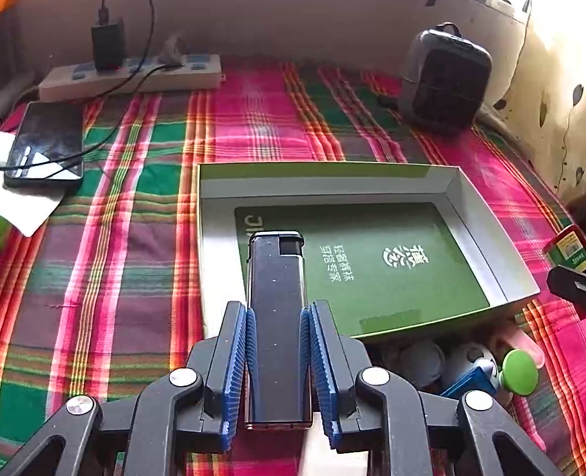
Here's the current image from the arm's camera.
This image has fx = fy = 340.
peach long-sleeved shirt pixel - no peach long-sleeved shirt visible
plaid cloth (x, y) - (109, 290)
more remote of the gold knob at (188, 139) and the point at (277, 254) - not in frame
